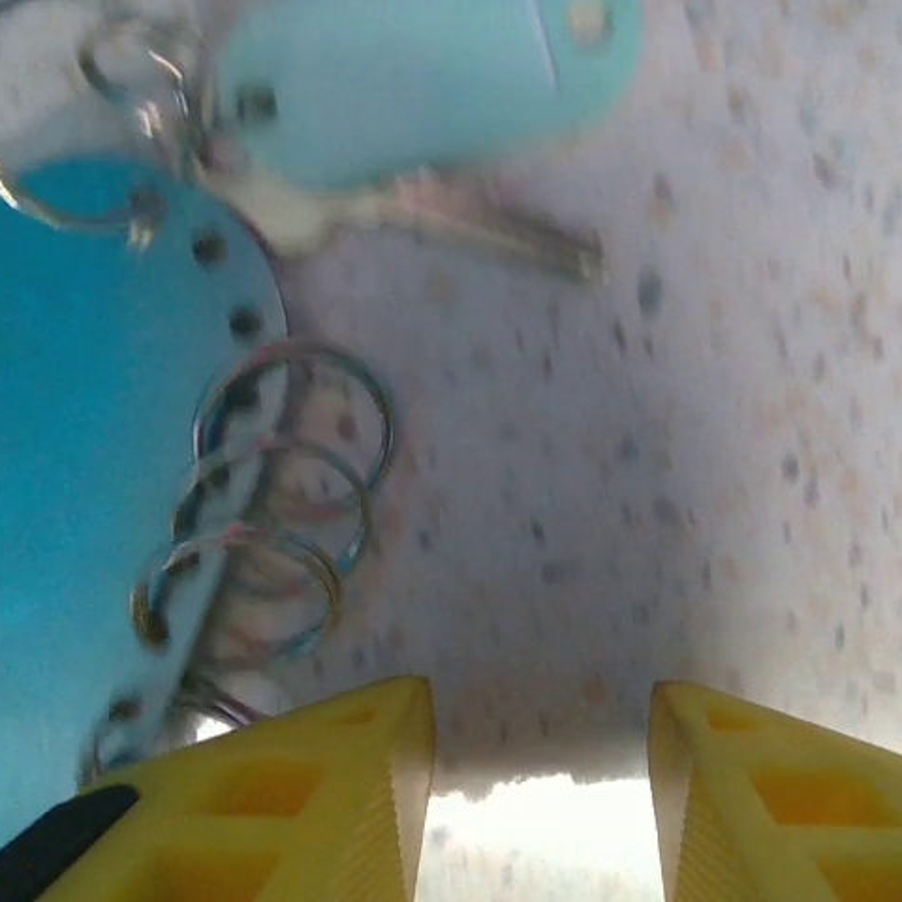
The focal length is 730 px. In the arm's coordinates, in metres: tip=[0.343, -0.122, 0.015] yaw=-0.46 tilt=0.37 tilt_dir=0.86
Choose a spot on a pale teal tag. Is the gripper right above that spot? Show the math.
Pale teal tag: at (418, 76)
Going straight down, the gripper lands at: (536, 700)
Gap right in the picture ≈ -0.014 m
Gap up in the picture ≈ 0.079 m
Picture right, in the arm's axes = (cos(yaw), sin(yaw)) = (cos(-0.46), sin(-0.46)) = (0.896, -0.444)
Picture up, in the arm's axes = (-sin(yaw), cos(yaw)) = (0.444, 0.896)
Move = gap right × picture right + gap up × picture up = -0.014 × (0.896, -0.444) + 0.079 × (0.444, 0.896) = (0.023, 0.077) m
Target = tip + move = (0.343, -0.122) + (0.023, 0.077) = (0.366, -0.045) m
Length of the move = √(0.023² + 0.077²) = 0.080 m
Lined up (within 0.02 m)? 0.080 ≥ 0.02, so no
